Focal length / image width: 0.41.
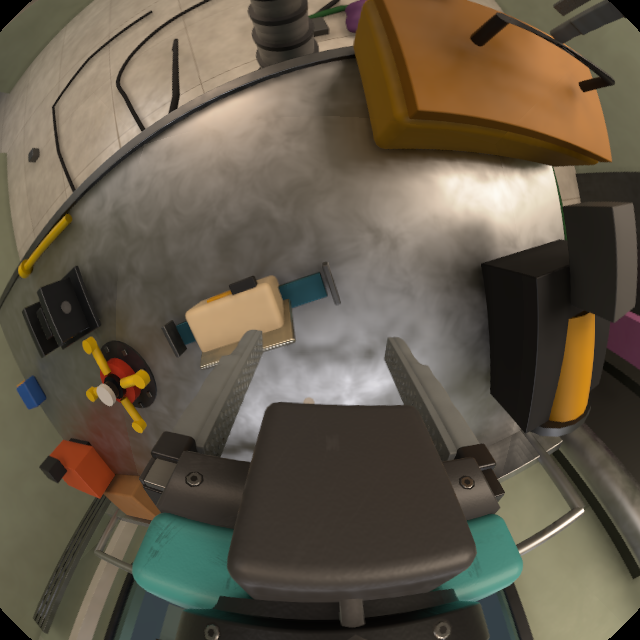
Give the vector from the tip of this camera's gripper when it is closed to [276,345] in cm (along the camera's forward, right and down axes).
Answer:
(13.9, -5.5, 1.4)

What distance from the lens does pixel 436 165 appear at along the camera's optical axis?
0.982 feet

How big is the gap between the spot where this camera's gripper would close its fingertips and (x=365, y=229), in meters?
0.226

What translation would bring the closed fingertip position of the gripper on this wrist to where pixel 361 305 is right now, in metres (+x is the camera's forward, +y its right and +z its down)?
(0.205, 0.057, -0.038)

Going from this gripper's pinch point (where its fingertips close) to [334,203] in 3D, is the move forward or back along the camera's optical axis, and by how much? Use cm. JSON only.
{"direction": "forward", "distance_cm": 15.6}

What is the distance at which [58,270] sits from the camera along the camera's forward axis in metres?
0.343

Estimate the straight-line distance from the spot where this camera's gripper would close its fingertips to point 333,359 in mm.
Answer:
240

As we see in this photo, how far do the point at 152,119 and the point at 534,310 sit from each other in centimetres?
177.8

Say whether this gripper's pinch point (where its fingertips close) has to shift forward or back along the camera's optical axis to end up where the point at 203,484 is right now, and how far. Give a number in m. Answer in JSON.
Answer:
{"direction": "back", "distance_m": 0.120}

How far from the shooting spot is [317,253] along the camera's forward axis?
34.7 cm

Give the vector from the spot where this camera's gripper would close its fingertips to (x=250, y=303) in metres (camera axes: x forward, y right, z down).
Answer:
(0.142, -0.088, -0.037)

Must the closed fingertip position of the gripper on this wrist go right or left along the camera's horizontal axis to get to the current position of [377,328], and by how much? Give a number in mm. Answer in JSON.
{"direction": "right", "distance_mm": 84}

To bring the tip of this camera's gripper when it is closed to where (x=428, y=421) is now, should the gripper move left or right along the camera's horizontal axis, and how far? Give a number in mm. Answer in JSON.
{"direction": "right", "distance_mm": 41}

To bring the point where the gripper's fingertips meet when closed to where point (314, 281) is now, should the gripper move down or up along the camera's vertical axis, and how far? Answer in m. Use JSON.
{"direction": "up", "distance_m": 0.067}

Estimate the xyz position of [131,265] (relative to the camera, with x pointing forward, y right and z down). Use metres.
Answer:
(0.348, -0.315, -0.091)

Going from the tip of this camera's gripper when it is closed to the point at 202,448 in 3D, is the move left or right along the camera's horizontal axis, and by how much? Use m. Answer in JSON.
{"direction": "left", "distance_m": 0.041}

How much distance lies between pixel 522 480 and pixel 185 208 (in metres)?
1.620

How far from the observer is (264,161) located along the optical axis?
0.302 m

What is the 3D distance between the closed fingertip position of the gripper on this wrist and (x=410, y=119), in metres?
0.223

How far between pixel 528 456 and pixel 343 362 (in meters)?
0.514
